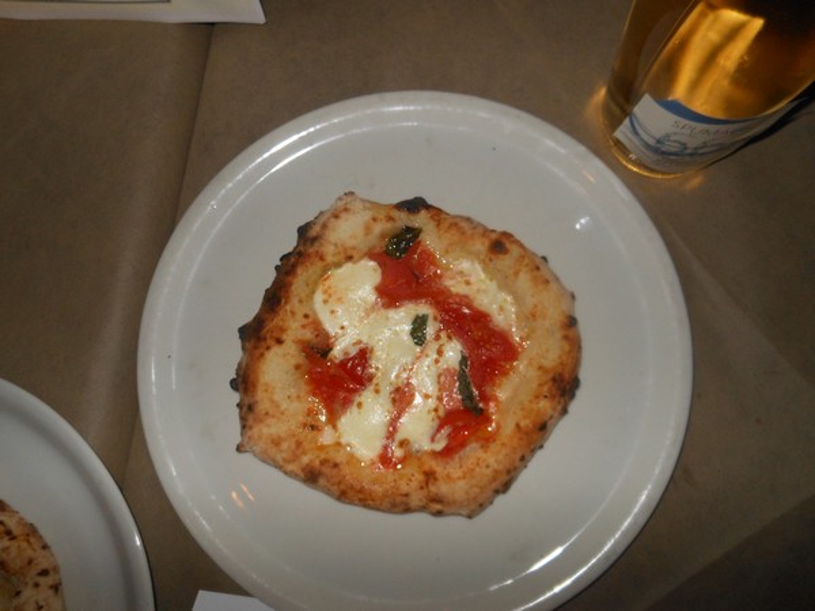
[INFO] the point at column 398, row 242 z distance from camera: 0.476 meters.
[INFO] the basil leaf seen at column 467, row 387 distance from viewpoint: 0.451 meters.
[INFO] depth to the food on plate seen at column 406, row 359: 0.455 meters.
[INFO] distant one of the charred pizza crust seen at column 421, row 473, the point at column 57, row 120: The point at column 57, row 120.
[INFO] d(the basil leaf seen at column 467, row 387, the melted mozzarella cheese seen at column 397, row 353): 0.039 meters.
[INFO] the melted mozzarella cheese seen at column 397, row 353 z distance from camera: 0.456 meters.
[INFO] the point at column 98, row 91 observed depth: 0.584 meters.
[INFO] sensor-to-point at column 356, row 126 distance: 0.530 meters.
